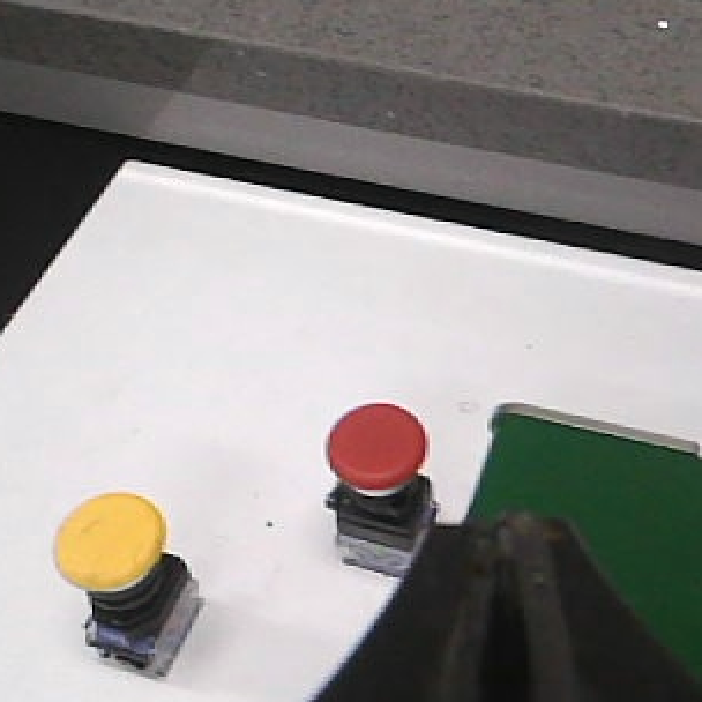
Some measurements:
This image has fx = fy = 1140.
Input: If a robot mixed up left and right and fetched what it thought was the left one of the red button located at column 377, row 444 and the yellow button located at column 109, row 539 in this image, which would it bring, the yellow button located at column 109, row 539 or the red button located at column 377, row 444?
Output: the red button
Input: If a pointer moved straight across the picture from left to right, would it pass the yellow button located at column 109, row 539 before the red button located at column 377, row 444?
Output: yes
